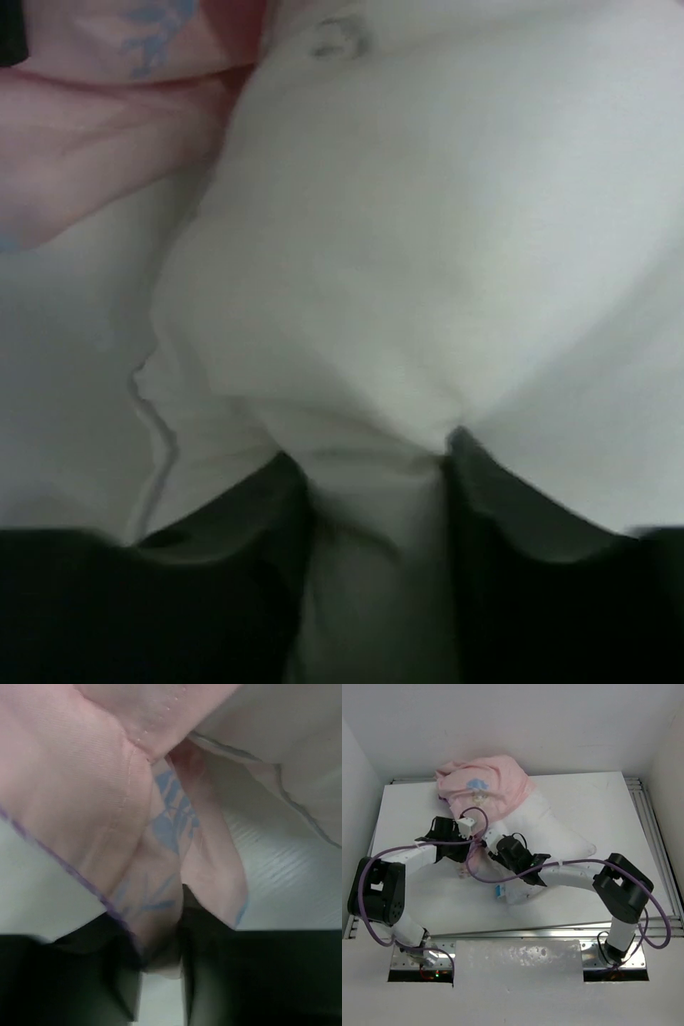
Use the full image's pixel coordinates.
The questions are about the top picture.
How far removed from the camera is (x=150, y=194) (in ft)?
0.696

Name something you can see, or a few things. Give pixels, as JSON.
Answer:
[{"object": "pillow", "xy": [497, 256]}]

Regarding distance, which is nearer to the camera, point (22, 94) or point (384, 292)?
point (384, 292)

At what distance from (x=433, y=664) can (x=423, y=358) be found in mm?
59

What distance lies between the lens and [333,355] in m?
0.109

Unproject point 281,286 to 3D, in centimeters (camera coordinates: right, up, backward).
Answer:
(-1.2, 1.1, -11.5)

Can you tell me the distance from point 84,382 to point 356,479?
133 mm

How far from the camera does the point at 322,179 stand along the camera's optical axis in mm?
120

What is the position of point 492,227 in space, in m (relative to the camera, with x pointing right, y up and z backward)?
(0.034, 0.026, -0.123)

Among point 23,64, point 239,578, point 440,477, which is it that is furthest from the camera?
point 23,64

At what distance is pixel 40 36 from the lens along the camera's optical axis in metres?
0.175

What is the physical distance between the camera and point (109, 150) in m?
0.202

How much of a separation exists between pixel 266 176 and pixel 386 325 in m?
0.043

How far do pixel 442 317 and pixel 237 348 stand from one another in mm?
43

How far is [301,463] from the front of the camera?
11.0 cm

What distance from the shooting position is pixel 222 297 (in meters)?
0.119

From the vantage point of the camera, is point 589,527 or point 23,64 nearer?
point 589,527

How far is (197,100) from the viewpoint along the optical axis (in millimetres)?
208
